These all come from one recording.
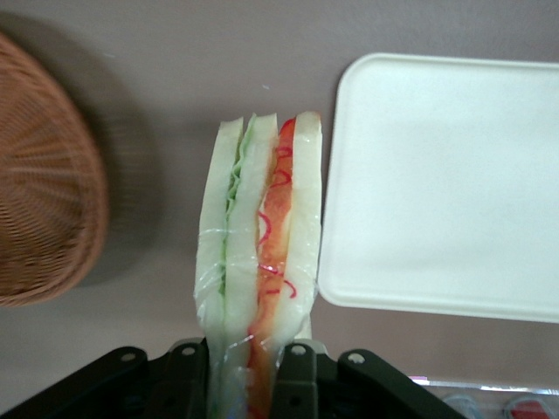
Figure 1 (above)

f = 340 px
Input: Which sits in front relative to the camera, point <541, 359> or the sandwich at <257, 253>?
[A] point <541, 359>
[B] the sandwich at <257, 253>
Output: B
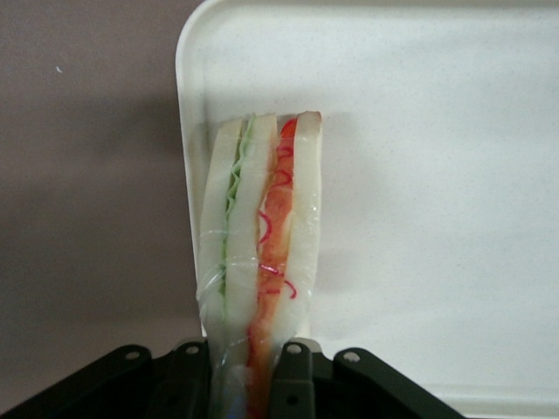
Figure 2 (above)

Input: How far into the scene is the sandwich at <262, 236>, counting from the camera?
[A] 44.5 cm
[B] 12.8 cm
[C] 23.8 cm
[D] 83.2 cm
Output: B
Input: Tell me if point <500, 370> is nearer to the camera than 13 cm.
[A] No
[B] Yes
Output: A
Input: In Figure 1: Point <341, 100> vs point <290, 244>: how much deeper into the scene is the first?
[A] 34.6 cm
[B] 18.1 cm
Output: B
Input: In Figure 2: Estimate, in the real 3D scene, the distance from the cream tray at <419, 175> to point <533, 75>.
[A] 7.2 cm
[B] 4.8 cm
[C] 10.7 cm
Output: A
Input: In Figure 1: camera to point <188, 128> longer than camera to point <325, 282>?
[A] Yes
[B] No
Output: B
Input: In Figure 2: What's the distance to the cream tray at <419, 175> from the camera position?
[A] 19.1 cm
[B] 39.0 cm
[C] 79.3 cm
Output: A
